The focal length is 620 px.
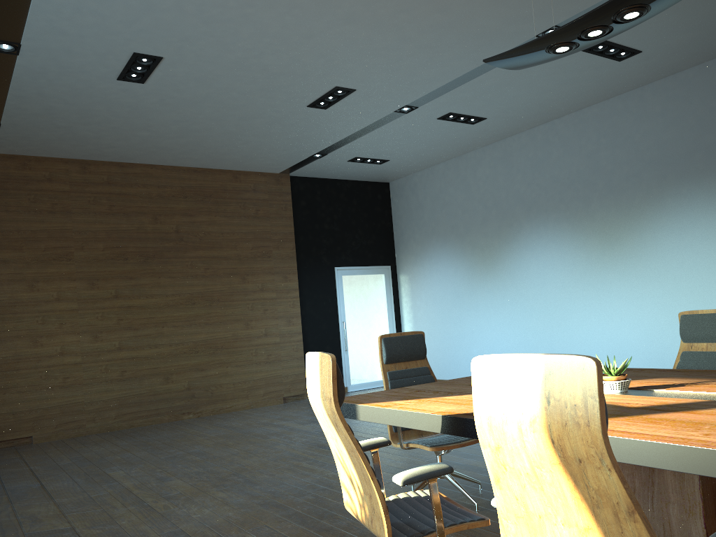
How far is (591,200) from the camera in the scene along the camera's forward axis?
314 inches

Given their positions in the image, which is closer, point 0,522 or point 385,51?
point 0,522

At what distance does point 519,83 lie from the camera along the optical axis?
6914 mm

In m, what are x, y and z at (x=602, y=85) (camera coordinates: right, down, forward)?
(2.84, -2.46, 7.20)

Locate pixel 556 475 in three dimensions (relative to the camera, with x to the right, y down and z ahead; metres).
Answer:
(0.49, 0.44, 1.52)

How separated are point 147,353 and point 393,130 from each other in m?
4.60

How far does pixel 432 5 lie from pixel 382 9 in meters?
0.40

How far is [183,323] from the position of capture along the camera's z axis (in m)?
9.04

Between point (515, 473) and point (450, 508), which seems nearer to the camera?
point (515, 473)

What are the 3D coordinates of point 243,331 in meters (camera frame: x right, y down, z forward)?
(-1.76, 0.52, 9.56)

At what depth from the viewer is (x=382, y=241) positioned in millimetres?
11290

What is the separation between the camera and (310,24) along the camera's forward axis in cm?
514

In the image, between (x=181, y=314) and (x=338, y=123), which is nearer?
(x=338, y=123)

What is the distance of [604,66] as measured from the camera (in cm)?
662

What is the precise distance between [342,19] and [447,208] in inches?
214

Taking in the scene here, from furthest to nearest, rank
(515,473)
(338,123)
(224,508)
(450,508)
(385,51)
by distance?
(338,123), (385,51), (224,508), (450,508), (515,473)

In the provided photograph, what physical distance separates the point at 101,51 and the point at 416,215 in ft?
21.2

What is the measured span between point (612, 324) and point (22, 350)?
7481 mm

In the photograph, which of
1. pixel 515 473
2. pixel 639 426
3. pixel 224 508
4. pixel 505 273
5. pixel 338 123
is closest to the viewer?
pixel 515 473

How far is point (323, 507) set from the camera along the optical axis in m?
4.15

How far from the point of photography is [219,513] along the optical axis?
13.8 feet

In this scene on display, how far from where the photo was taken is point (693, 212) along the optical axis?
691 cm

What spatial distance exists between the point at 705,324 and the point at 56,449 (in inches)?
271
